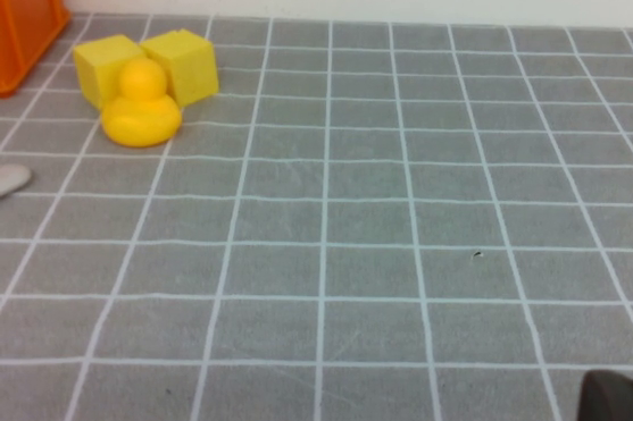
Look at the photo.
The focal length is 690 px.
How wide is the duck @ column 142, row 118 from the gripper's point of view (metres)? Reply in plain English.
Side to side, the width of the duck @ column 142, row 118 is about 0.040 metres.
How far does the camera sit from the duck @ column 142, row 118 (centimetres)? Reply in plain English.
Looking through the camera, the duck @ column 142, row 118 is about 40.9 centimetres away.
